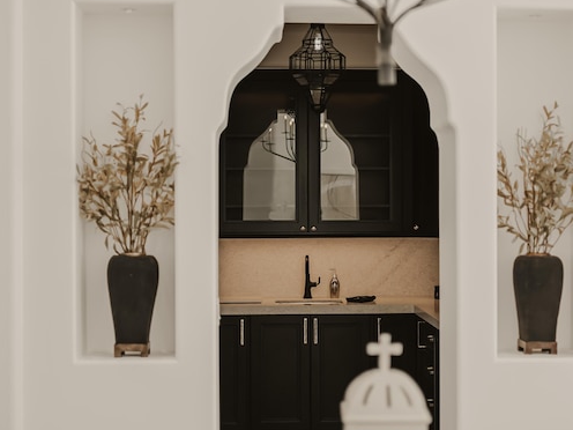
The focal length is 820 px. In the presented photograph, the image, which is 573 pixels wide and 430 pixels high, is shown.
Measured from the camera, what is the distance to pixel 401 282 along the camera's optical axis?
6.51 metres

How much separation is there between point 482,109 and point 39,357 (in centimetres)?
234

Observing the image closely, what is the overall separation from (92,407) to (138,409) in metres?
0.21

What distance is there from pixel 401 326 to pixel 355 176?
1.19 metres

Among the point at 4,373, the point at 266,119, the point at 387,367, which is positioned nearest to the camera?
the point at 387,367

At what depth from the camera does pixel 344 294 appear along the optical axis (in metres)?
6.46

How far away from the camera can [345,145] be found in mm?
6221

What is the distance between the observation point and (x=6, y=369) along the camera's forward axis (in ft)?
12.1

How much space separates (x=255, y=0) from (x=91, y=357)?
5.96ft

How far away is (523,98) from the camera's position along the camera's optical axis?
4002 mm

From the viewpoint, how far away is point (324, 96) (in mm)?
5164

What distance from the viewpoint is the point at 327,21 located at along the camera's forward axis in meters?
4.07

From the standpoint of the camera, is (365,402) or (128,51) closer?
(365,402)

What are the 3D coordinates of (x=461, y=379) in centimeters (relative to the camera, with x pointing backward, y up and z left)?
(-376, -76, -81)

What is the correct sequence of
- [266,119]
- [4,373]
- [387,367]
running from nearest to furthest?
1. [387,367]
2. [4,373]
3. [266,119]

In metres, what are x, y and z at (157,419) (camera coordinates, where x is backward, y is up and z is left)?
(-3.76, -0.93, 0.59)

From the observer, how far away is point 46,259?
12.4ft

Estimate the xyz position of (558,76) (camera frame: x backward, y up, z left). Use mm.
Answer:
(-4009, 683, -1344)

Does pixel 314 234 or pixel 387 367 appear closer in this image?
pixel 387 367

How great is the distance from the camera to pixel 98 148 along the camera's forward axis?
3940 millimetres

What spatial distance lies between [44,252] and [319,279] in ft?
9.92

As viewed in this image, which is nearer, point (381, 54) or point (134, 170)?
point (381, 54)

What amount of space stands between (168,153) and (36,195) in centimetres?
63
